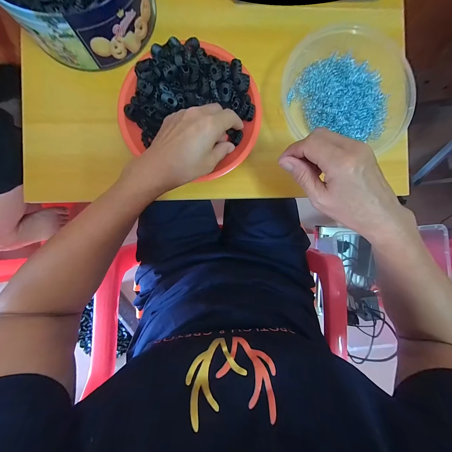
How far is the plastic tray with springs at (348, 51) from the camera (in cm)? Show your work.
Edges: (281, 90), (416, 90)
Real size ≈ 20.4 cm
Apparent size = 416 - 281 = 135 px
Focal length ≈ 200 px
Depth = focal length * real size / apparent size = 200 * 20.4 / 135 = 30.2 cm
